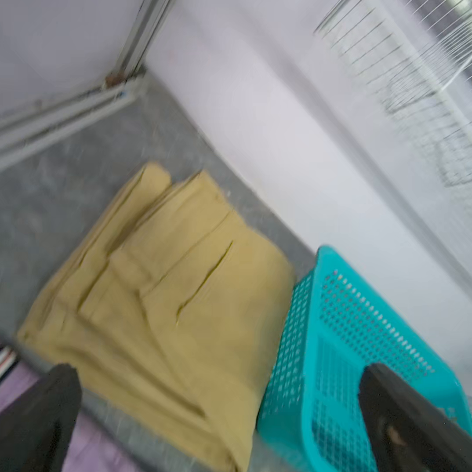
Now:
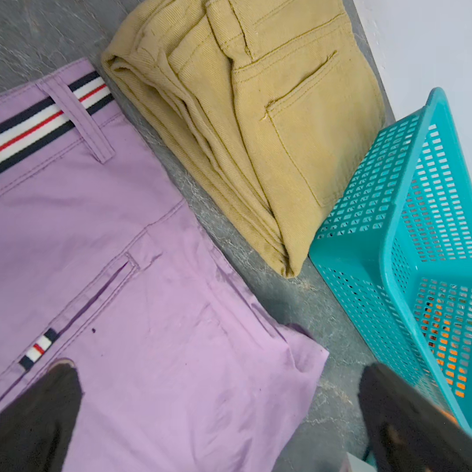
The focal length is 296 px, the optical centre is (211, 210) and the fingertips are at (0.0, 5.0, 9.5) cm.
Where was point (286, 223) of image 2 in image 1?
[218, 421]
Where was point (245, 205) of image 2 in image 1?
[172, 416]
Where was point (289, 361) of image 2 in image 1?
out of view
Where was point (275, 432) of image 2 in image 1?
out of view
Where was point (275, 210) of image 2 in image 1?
[204, 411]
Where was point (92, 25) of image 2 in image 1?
[11, 307]
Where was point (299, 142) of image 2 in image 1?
[214, 332]
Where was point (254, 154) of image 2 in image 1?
[173, 360]
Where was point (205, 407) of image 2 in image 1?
out of view
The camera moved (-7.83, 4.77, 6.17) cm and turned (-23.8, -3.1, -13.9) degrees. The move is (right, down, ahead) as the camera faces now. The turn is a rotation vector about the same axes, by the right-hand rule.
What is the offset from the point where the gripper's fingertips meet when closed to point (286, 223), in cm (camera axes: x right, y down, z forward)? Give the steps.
Match in image 1: (218, 421)
Lens distortion: small
With the camera's turn undone = (218, 421) rotated by (23.8, 3.1, 13.9) degrees = (203, 270)
Disparity in x = 203 - 286 = -83 px
Pixels from centre = 203 - 211 = -8 px
Depth = (focal length × move right - pixels from centre × move ahead) / disparity = (296 × (-7.83) - (-8) × 6.17) / (-83) = (-2317.68 - (-49.36)) / (-83) = -2268.32 / (-83) = 27.3 cm
Right of the camera = (x - centre x) × depth / focal length = (286 - 211) × 27.3 / 296 = 6.9 cm
Down from the camera = (y - centre y) × depth / focal length = (223 - 210) × 27.3 / 296 = 1.2 cm
Offset = (right, down, depth) - fingertips = (6.9, 1.2, 27.3) - (0.0, 5.0, 9.5) = (6.9, -3.8, 17.8) cm
Between the fingers? no
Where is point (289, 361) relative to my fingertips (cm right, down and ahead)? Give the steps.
Match in image 1: out of view, so can't triangulate
Estimated depth ≈ 27.6 cm
Right of the camera ≈ 7.3 cm
Down from the camera ≈ 13.2 cm
Offset = (right, down, depth) - fingertips = (7.3, 13.2, 27.6) - (0.0, 5.0, 9.5) = (7.3, 8.2, 18.1) cm
Between the fingers? no
